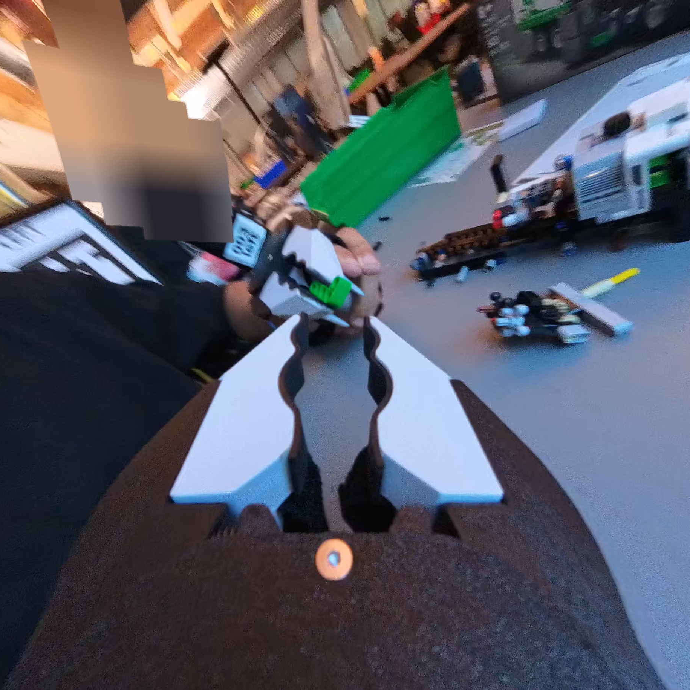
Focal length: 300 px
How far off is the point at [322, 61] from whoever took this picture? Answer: I'd estimate 105.7 centimeters.
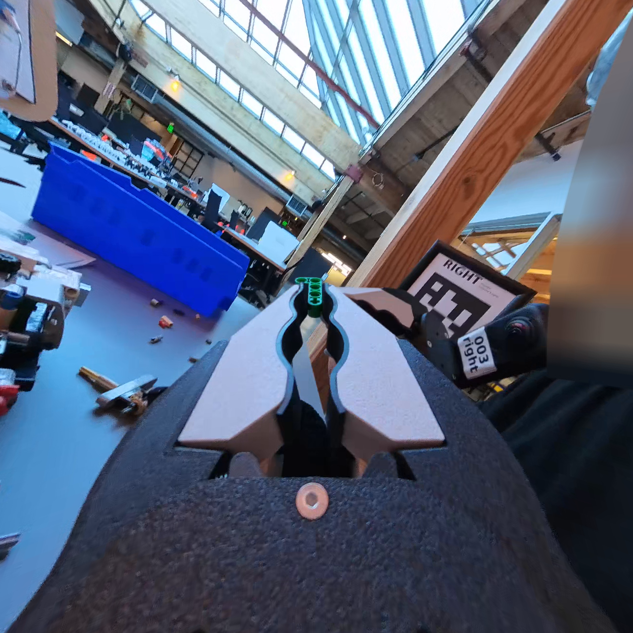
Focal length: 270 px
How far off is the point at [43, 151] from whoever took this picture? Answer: I'd estimate 284.2 centimeters.
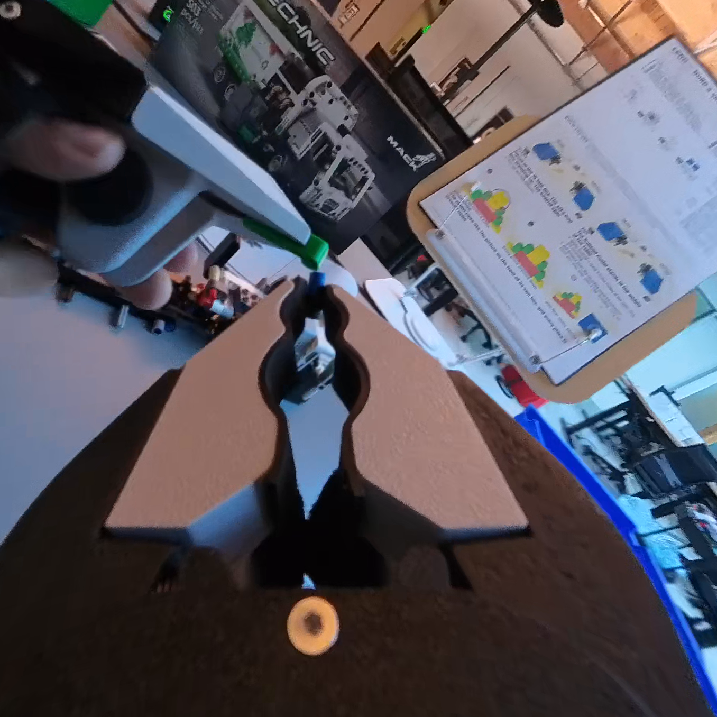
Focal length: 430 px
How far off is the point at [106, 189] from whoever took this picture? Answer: I'd estimate 12.1 centimeters.
